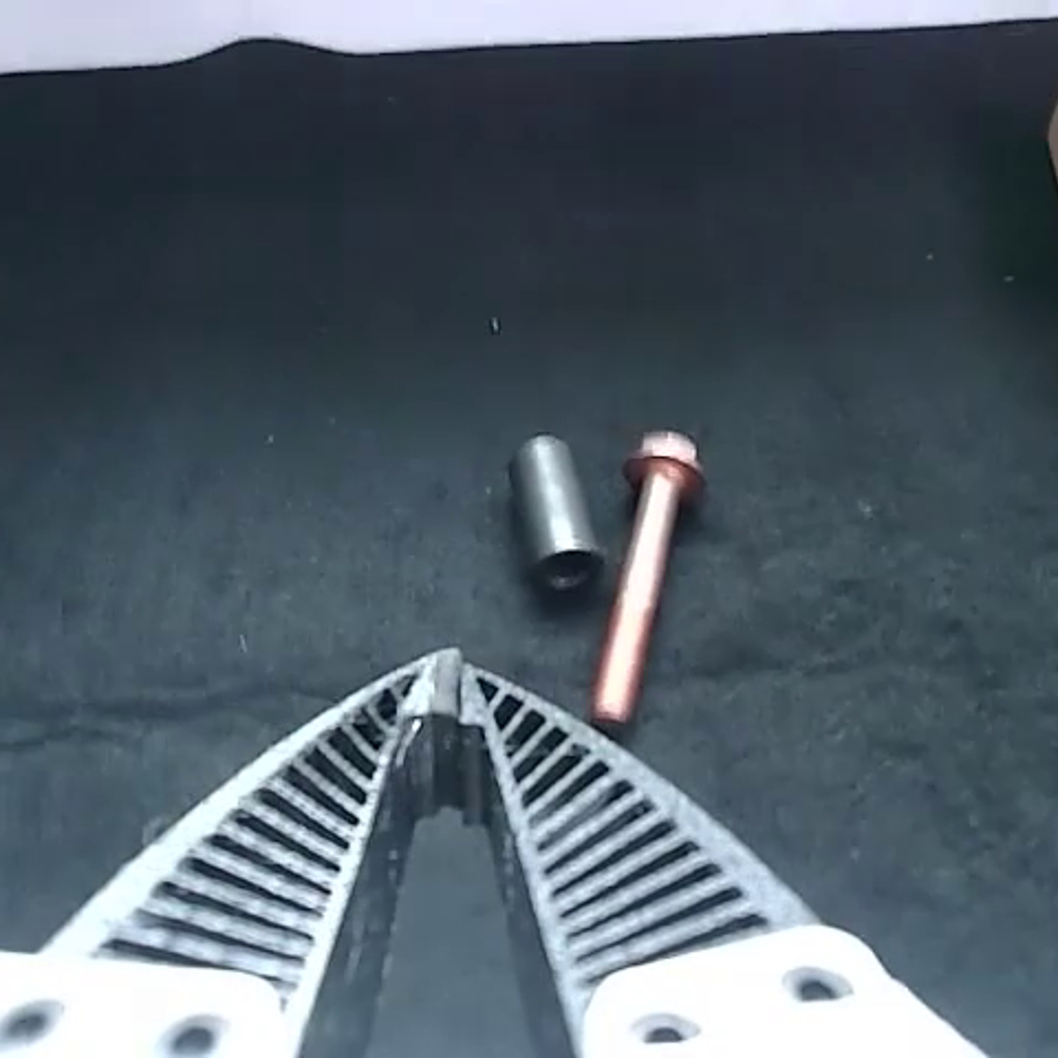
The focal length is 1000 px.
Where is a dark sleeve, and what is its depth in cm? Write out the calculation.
Pixel: (556, 514)
Edge pixels: (527, 438), (572, 586)
Size in pixels = √((572 − 527)² + (586 − 438)²) = 155 px
True size ≈ 3.9 cm
Depth = focal length × true size / size in pixels = 1000 × 3.9 / 155 = 25.2 cm
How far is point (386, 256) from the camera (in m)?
0.314
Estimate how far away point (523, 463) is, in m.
0.245
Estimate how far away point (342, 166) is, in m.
0.342
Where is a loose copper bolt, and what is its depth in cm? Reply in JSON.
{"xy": [638, 574], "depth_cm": 23.4}
